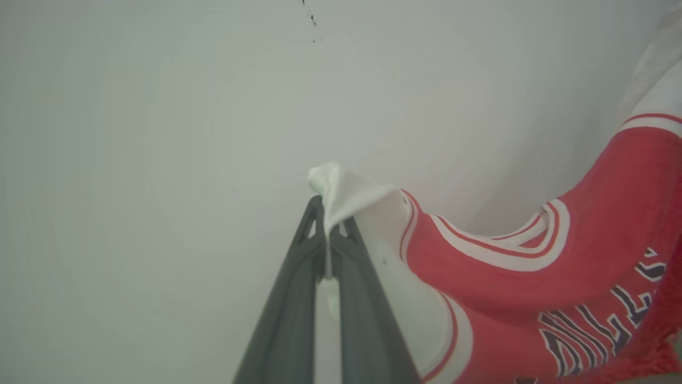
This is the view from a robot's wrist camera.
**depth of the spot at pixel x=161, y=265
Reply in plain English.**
The spot at pixel x=161, y=265 sits 277 millimeters from the camera.

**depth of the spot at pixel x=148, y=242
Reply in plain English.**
The spot at pixel x=148, y=242 sits 267 millimeters from the camera.

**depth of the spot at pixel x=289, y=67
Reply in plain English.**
The spot at pixel x=289, y=67 sits 341 millimeters from the camera.

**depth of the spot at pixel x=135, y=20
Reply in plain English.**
The spot at pixel x=135, y=20 sits 293 millimeters from the camera.

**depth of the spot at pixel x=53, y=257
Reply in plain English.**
The spot at pixel x=53, y=257 sits 252 millimeters from the camera.

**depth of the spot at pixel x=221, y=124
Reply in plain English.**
The spot at pixel x=221, y=124 sits 305 millimeters from the camera.

